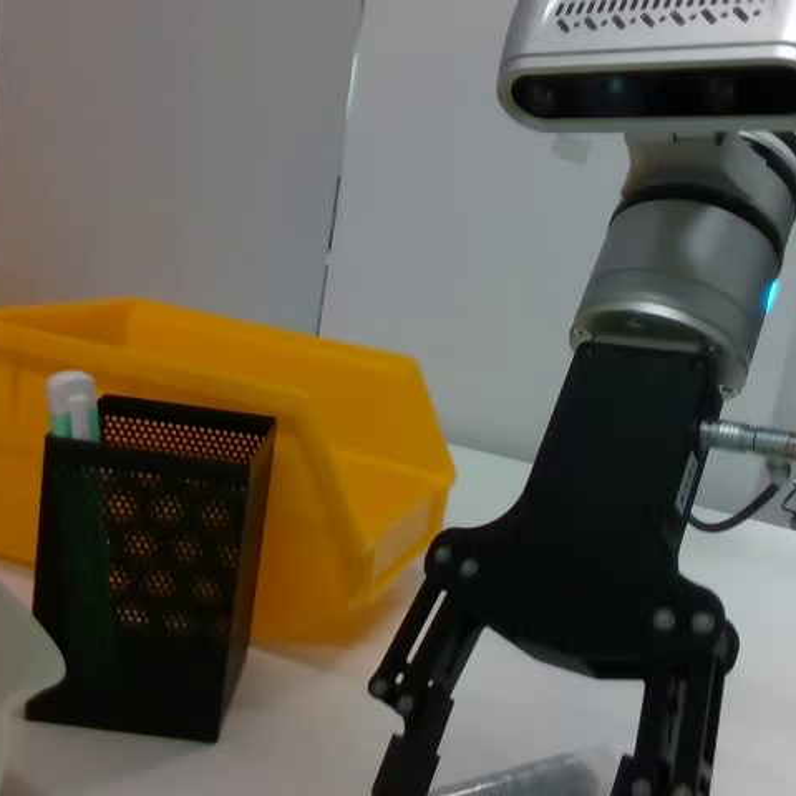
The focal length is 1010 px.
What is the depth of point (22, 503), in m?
0.489
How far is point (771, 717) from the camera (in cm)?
47.0
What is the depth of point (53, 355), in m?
0.458
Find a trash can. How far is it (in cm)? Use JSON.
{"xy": [282, 455], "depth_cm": 43.1}
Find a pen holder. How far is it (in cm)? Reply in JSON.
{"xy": [148, 571], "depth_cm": 36.1}
